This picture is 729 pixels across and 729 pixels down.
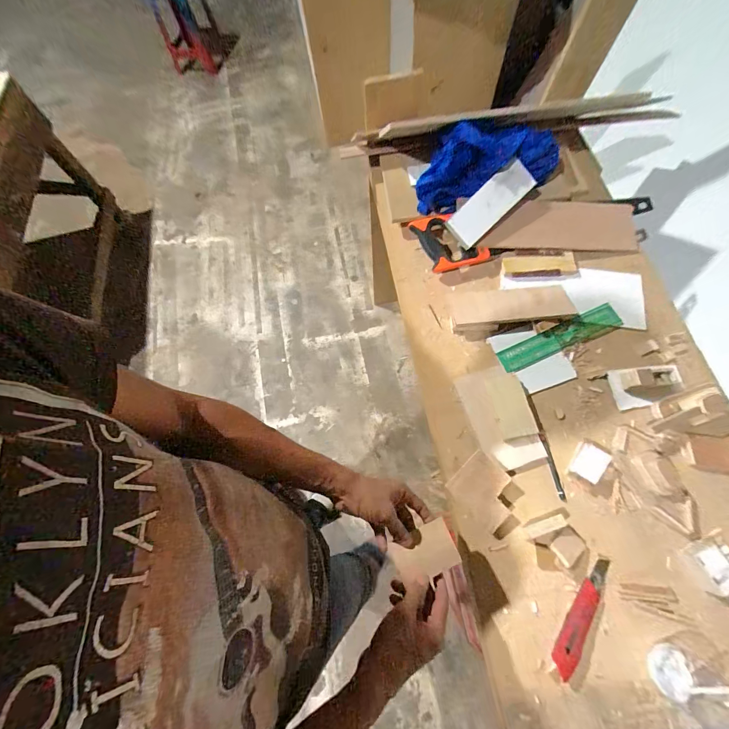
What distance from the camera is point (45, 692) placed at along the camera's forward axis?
0.462 ft

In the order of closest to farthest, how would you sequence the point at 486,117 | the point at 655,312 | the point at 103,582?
the point at 103,582
the point at 486,117
the point at 655,312

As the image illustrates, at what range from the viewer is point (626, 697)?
0.467m

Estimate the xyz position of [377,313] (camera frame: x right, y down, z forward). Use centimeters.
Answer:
(6.1, -23.2, 150.4)

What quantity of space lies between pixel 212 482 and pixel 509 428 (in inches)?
19.09

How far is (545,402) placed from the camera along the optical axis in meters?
0.599

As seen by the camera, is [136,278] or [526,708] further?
[136,278]

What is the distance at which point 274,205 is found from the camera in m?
1.755

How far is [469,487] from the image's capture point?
0.553 meters

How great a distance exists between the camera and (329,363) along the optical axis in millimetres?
1494

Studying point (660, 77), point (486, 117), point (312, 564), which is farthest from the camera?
point (660, 77)

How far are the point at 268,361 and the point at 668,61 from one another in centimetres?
158.3

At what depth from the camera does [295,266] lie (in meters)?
1.627

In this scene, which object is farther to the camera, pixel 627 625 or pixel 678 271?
pixel 678 271

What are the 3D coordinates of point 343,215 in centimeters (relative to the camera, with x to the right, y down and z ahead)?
(-10.6, -77.0, 170.2)

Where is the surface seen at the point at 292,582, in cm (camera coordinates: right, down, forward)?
(-7.5, 22.7, 34.2)

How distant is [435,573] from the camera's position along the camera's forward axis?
1.460 feet

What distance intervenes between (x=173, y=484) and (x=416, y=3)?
1.356m

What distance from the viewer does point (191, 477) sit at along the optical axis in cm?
26.0

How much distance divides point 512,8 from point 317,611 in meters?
1.605

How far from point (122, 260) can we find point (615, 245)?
2.208 meters

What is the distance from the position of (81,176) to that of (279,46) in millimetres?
1290

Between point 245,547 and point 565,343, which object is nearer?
point 245,547
